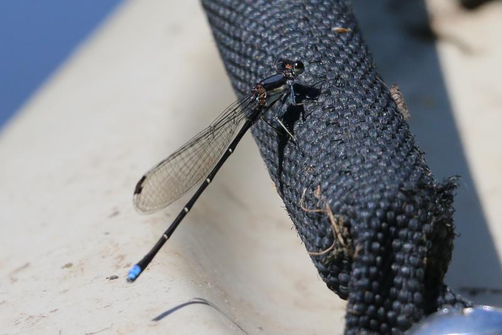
The real width of the tiny insect at [208, 151] is roughly five millimetres.
Taking its longest dimension, the tiny insect at [208, 151] measures about thirty-nine millimetres.
The distance from the camera to the tiny insect at [208, 151] is one hundred forty-three millimetres.
